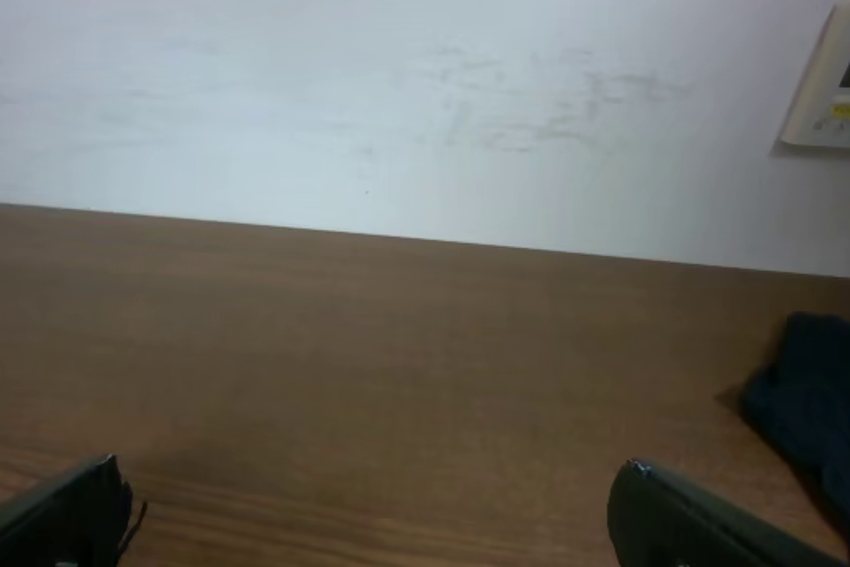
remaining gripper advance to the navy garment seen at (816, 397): 9 inches.
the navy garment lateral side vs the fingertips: Right.
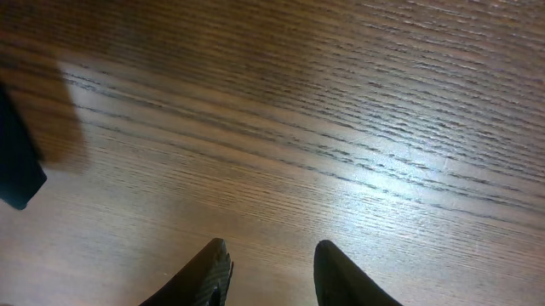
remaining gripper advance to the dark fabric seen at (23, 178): 2 inches.
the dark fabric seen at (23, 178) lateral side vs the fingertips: Left.
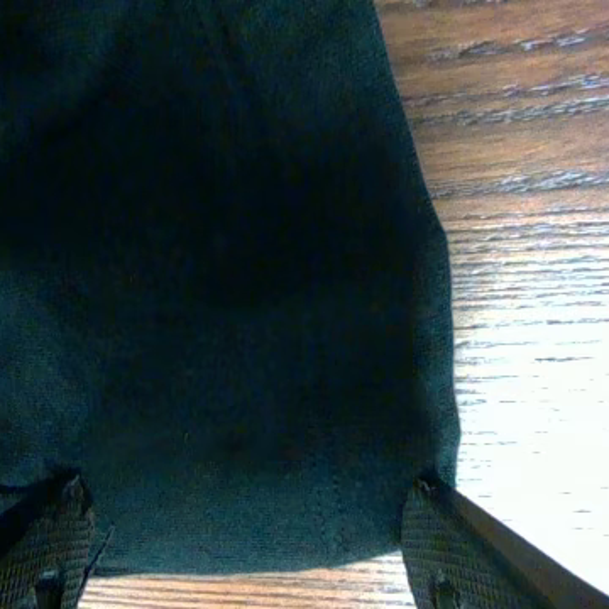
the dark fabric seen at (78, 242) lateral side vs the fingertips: Left.
